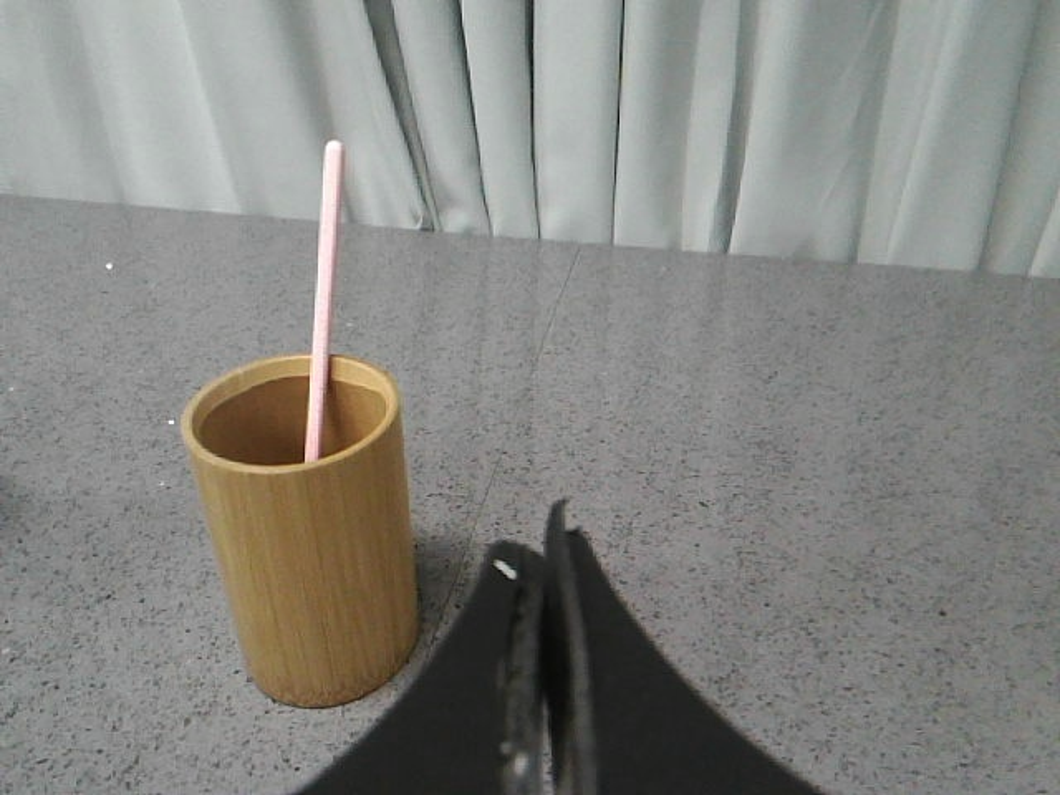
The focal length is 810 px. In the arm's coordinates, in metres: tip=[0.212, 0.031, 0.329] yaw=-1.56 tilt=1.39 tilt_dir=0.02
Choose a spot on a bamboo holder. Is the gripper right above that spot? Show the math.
Bamboo holder: at (310, 537)
Spot straight below the gripper: below the picture
Offset right in the picture ≈ -0.088 m
Offset up in the picture ≈ 0.146 m
Picture right, in the arm's axes = (cos(yaw), sin(yaw)) = (cos(-1.56), sin(-1.56)) = (0.011, -1.000)
Picture up, in the arm's axes = (-sin(yaw), cos(yaw)) = (1.000, 0.011)
Move = offset right · picture right + offset up · picture up = -0.088 · (0.011, -1.000) + 0.146 · (1.000, 0.011) = (0.145, 0.090) m
Goal = tip + move = (0.212, 0.031) + (0.145, 0.090) = (0.357, 0.121) m
Distance to move = √(0.145² + 0.090²) = 0.171 m
Lined up (within 0.02 m)? 0.171 ≥ 0.02, so no
